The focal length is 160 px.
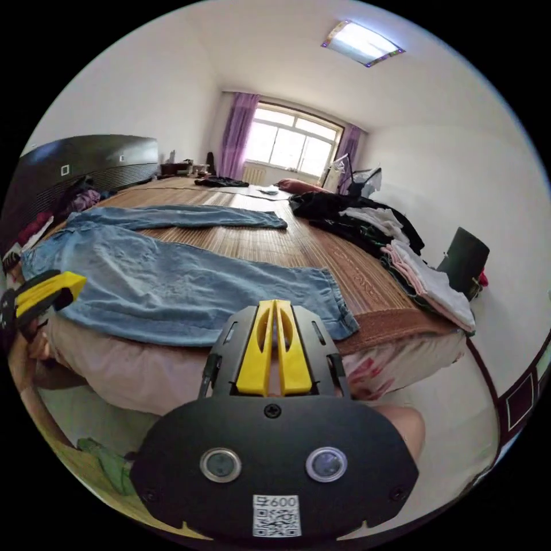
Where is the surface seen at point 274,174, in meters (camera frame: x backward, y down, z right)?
(-3.845, -2.892, -0.030)

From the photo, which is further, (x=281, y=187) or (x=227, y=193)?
(x=281, y=187)

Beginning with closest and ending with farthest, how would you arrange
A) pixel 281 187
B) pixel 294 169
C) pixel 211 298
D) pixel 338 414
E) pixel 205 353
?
pixel 338 414, pixel 205 353, pixel 211 298, pixel 281 187, pixel 294 169

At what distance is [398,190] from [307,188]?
7.732 feet

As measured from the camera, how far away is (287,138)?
336.1cm

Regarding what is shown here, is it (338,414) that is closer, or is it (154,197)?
(338,414)

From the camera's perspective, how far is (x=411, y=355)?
0.269 m

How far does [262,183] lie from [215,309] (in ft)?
14.960

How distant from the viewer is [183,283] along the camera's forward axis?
0.922 ft

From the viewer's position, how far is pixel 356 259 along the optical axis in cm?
46.2

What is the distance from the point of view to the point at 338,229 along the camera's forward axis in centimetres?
66.2

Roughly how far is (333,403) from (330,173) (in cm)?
406.1

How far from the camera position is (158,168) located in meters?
1.685

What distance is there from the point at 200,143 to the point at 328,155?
339.8cm

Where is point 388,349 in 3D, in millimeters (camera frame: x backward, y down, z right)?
(-249, 131, 218)

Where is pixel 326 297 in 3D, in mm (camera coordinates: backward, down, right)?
(-308, 31, 101)

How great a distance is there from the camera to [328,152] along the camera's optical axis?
11.763ft

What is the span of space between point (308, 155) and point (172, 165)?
11.638 ft

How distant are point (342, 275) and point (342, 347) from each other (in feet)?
0.651

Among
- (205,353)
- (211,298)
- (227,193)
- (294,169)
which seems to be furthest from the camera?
(294,169)

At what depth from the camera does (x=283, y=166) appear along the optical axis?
3781 millimetres

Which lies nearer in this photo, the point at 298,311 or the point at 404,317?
the point at 298,311

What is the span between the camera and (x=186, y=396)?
0.157 metres
